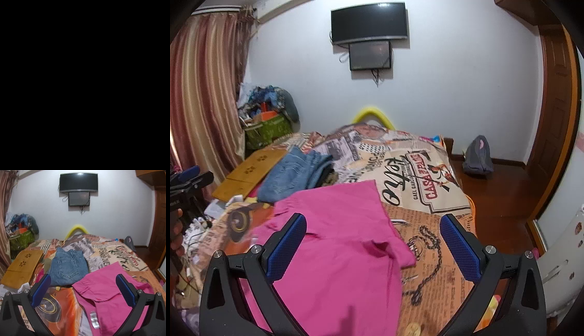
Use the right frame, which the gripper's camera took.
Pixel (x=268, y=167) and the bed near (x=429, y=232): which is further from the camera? Pixel (x=268, y=167)
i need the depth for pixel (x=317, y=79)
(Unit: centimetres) 144.1 centimetres
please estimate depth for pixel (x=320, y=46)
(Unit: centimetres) 122.2 centimetres
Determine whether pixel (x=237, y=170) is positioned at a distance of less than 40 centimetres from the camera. No
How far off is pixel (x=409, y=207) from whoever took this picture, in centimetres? 43.9 centimetres
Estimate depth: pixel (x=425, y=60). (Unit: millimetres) 1180 millimetres
